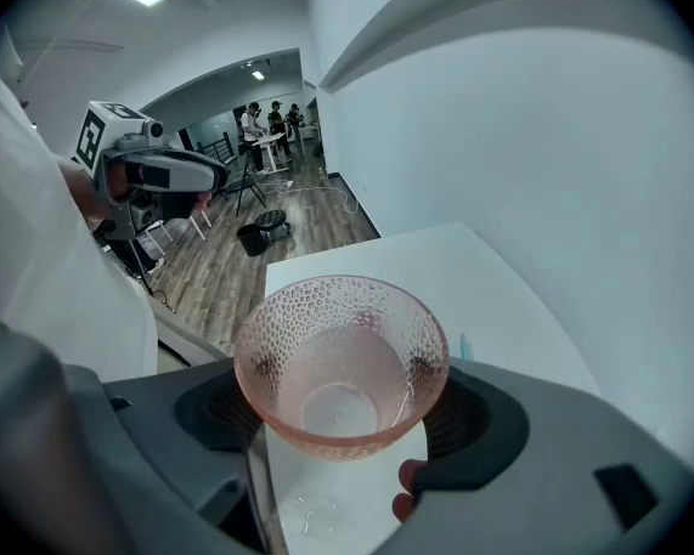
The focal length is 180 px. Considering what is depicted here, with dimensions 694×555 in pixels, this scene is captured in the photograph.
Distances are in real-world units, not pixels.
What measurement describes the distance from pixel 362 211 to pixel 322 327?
2149 mm

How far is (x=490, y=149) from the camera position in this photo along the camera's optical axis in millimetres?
369

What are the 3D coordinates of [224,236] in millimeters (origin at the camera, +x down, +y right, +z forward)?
(-539, -1649, 2169)

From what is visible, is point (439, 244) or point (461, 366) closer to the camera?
point (461, 366)

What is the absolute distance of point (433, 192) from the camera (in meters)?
0.701

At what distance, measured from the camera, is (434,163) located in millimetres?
628

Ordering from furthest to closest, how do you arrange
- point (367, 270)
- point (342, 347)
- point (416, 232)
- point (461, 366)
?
1. point (416, 232)
2. point (367, 270)
3. point (342, 347)
4. point (461, 366)

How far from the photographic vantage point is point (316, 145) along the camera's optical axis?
4289 mm

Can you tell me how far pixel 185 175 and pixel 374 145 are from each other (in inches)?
56.59

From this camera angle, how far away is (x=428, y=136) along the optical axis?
59.8 centimetres

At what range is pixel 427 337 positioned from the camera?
0.076m

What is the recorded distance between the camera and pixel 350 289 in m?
0.095

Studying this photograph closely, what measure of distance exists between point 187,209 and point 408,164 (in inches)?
38.39

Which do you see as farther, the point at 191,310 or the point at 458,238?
the point at 191,310

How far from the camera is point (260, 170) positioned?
11.789 ft

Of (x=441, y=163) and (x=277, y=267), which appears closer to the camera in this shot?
(x=277, y=267)

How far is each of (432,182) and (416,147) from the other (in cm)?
20.1

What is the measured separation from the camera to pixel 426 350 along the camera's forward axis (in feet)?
0.248

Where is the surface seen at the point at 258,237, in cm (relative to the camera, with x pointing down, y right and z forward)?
(-40.6, -91.3, 175.9)

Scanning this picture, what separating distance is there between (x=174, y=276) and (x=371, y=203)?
2.429 metres

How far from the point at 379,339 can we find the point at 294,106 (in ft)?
19.272

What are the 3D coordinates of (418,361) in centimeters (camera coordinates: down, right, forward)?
(3.9, 3.3, 7.9)

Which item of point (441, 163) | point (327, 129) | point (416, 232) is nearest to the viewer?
point (416, 232)
